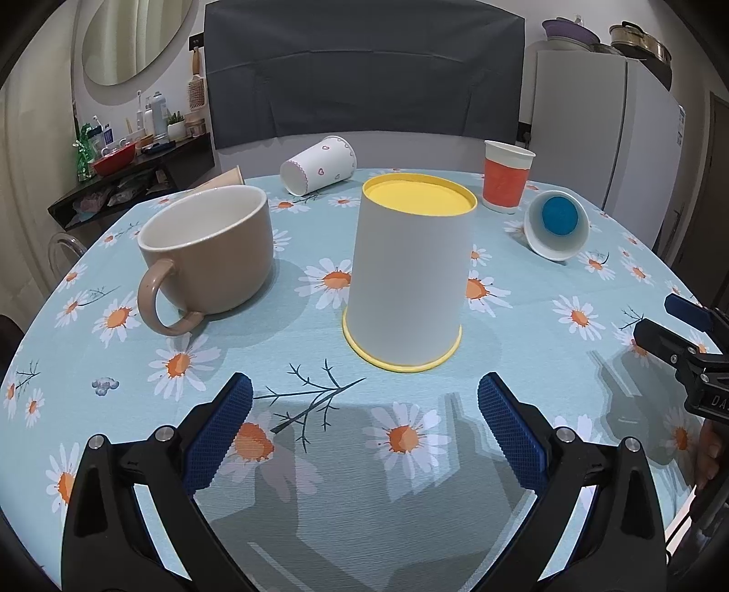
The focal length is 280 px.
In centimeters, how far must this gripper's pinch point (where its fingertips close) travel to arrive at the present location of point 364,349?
2.8

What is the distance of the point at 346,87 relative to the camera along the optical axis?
29.04 inches

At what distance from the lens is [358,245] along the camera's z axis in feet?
0.43

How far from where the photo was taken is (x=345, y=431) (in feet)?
0.41

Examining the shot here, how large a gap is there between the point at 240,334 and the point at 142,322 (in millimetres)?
97

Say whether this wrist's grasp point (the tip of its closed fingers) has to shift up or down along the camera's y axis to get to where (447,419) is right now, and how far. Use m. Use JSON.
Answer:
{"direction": "down", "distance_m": 0.028}

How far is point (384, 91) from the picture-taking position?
0.76m

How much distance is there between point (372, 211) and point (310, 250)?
14.7cm

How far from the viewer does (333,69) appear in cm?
69.0

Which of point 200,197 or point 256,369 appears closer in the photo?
point 256,369

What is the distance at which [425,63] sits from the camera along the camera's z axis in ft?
2.27

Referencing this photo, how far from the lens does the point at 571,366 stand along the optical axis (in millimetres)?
150

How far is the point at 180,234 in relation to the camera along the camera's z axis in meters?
0.19

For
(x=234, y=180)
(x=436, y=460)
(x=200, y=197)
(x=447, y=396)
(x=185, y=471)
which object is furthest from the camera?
(x=234, y=180)

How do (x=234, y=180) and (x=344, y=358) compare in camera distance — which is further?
(x=234, y=180)

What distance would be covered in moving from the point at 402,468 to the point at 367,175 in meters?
0.43

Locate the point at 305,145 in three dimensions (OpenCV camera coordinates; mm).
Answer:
(-203, -527, 864)

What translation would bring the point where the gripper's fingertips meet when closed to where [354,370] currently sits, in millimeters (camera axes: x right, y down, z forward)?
(-5, 6, 23)

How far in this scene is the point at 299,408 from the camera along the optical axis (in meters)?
0.14

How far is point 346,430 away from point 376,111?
97.4cm

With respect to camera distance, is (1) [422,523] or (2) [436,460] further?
(2) [436,460]

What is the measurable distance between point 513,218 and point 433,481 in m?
0.34

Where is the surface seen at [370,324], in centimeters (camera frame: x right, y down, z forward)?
(0.3, 1.4, 14.5)

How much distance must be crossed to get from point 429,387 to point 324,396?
57 mm

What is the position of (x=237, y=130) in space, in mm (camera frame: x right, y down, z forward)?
(-440, -583, 782)

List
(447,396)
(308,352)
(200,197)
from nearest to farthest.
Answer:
(447,396) → (308,352) → (200,197)

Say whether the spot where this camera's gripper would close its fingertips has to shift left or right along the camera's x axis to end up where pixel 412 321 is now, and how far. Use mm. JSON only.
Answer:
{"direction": "right", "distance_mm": 24}
